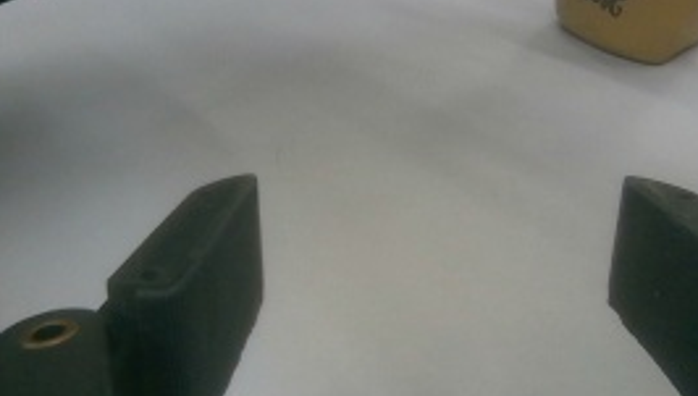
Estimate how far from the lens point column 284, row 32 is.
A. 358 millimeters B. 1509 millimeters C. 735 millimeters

A

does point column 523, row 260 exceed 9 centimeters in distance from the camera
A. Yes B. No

A

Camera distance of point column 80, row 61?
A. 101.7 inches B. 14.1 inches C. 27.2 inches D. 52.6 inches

B

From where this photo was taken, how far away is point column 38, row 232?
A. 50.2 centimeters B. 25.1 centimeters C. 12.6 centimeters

B

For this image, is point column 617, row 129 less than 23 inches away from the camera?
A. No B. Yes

B

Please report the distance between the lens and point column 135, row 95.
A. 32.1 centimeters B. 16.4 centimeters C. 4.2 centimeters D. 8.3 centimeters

A

